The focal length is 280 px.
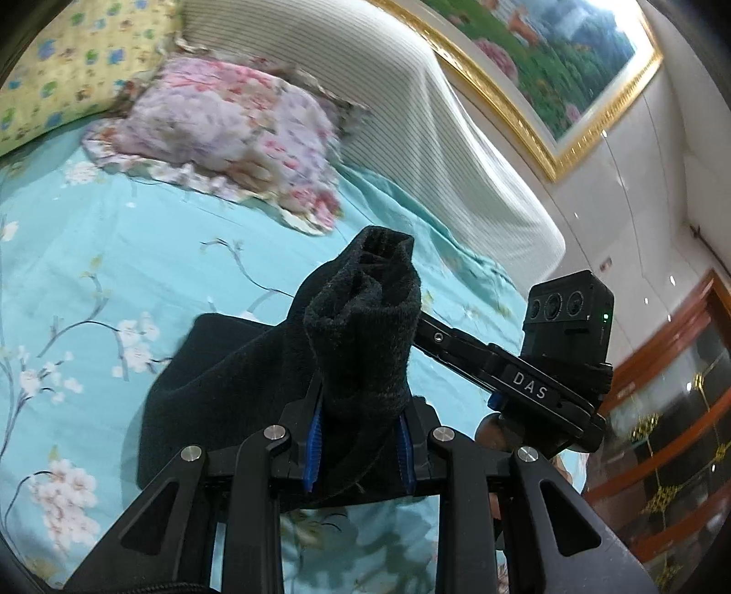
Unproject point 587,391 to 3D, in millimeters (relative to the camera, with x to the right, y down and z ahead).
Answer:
(132, 48, 119)

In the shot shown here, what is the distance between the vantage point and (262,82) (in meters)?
0.336

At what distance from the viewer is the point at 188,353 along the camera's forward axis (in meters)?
0.216

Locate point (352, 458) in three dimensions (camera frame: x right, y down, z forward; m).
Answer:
(-0.003, 0.063, 0.107)

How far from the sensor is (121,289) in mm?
204

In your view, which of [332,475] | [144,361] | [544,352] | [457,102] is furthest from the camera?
[457,102]

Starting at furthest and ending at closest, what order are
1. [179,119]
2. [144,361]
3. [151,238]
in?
[179,119]
[151,238]
[144,361]

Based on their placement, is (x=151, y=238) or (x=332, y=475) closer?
(x=332, y=475)

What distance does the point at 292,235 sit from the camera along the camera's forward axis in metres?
0.412

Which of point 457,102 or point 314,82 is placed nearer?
point 314,82

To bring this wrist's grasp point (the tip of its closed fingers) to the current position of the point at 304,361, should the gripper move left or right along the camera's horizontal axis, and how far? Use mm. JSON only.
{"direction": "left", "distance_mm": 24}

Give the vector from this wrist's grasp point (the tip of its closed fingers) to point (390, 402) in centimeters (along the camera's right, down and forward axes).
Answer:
(1.1, -0.2, -3.6)

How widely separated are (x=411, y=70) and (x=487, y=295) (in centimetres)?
59.4

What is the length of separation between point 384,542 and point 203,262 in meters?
0.361

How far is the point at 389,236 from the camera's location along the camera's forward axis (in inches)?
5.24

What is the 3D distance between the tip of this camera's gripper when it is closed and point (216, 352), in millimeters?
160

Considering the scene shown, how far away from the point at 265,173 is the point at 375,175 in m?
0.260

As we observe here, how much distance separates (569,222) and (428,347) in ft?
4.083

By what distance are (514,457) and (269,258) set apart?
352 mm

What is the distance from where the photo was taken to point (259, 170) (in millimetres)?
382

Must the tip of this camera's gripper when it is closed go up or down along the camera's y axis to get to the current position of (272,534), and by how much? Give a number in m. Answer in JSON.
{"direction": "down", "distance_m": 0.016}

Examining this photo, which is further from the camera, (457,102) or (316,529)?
(457,102)

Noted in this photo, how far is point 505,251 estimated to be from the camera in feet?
2.586

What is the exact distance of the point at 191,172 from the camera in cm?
32.7

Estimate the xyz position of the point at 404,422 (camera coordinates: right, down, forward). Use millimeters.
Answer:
(16, 40, 93)

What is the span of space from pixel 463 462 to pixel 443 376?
0.382 meters

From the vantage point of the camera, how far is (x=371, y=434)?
0.331 ft
